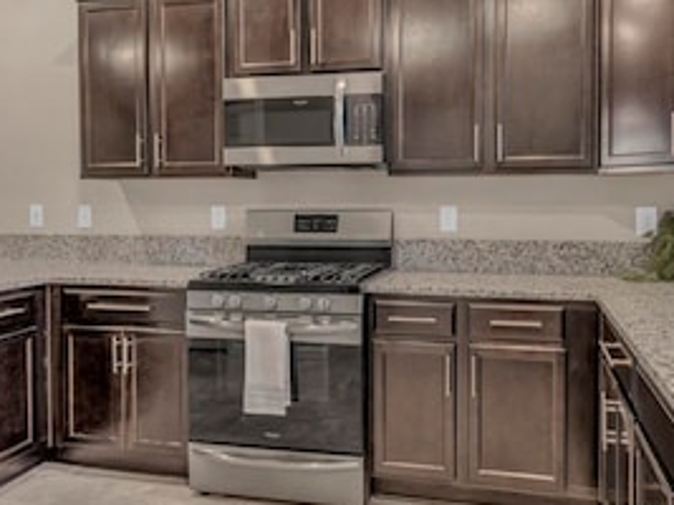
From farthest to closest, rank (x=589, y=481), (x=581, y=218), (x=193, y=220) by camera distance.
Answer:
(x=193, y=220) > (x=581, y=218) > (x=589, y=481)

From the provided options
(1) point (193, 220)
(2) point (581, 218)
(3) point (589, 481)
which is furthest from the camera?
(1) point (193, 220)

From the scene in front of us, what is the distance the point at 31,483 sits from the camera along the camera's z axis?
323cm

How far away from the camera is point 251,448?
295 cm

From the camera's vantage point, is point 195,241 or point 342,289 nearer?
point 342,289

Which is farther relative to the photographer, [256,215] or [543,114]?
[256,215]

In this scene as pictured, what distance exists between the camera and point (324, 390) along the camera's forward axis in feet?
9.34

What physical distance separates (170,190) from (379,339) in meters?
1.63

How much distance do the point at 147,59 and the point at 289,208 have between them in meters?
1.04

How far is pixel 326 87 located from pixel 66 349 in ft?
5.81

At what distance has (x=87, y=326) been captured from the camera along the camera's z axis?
3258 millimetres

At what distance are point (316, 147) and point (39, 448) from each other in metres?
2.00

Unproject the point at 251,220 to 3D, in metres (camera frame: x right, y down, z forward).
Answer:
(-0.44, -0.18, 3.53)

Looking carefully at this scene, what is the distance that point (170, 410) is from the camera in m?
3.16

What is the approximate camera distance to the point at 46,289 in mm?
3312

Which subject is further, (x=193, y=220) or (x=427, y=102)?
(x=193, y=220)

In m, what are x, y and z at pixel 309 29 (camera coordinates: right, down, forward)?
(-0.12, -1.06, 3.08)

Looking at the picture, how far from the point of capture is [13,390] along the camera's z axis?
320 centimetres

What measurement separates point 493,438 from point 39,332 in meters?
2.19

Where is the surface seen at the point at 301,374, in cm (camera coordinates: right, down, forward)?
(-14, 51, 287)

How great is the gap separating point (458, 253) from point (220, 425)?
138 centimetres

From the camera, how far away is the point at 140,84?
3377 mm

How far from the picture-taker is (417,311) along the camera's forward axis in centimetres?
280
